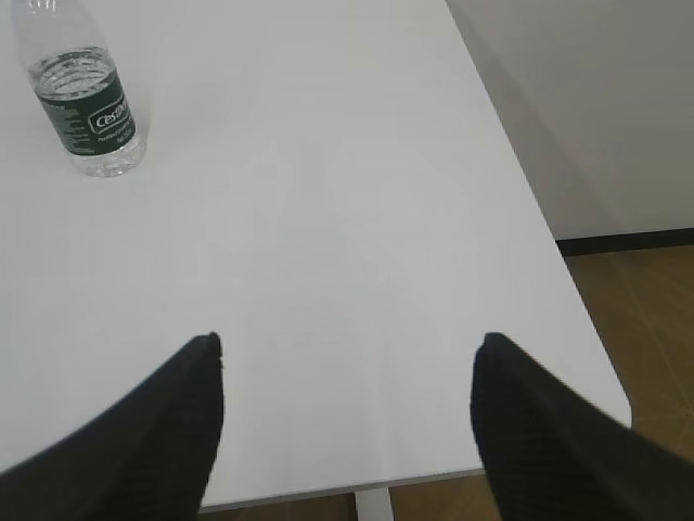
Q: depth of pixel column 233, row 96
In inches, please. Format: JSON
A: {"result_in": 20.6}
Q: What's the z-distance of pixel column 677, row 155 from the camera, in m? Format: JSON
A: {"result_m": 1.100}
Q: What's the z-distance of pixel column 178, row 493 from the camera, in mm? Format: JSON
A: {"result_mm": 92}
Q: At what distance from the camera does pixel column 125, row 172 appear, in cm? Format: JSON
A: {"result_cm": 45.9}
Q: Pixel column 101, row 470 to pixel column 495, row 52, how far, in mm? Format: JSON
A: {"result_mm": 864}
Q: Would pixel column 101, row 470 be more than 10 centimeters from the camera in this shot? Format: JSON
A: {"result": false}
